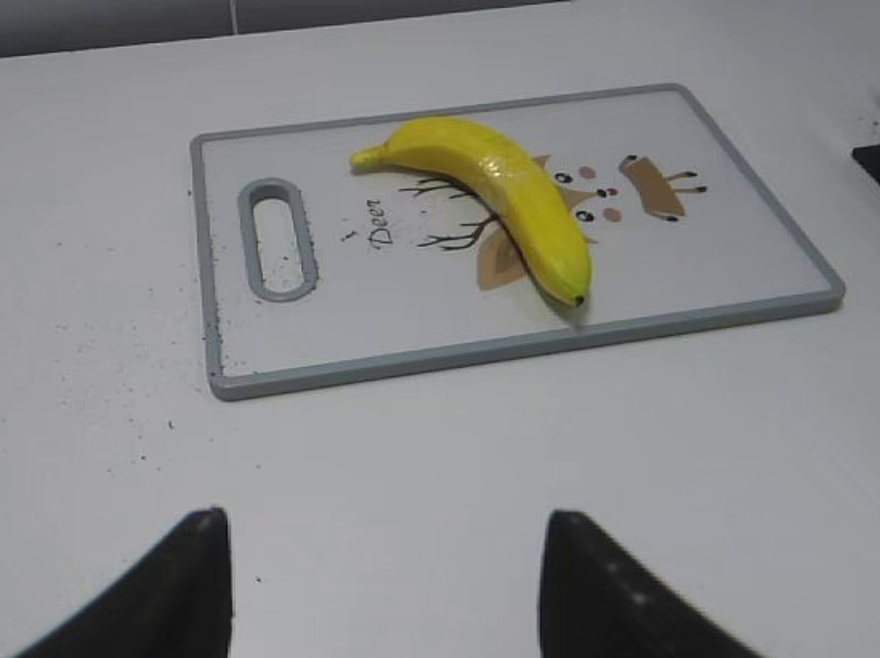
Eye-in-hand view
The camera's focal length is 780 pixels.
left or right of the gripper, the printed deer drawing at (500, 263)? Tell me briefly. The printed deer drawing at (500, 263)? right.
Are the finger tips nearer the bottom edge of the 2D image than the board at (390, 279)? Yes.
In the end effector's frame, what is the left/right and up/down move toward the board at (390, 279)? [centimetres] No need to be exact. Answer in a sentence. Move 1 cm to the right and 4 cm down.
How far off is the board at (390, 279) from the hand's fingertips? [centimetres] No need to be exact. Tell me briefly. Estimated at 35 cm.
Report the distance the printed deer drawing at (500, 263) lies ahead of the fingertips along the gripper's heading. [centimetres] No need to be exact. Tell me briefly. 35 cm or so.
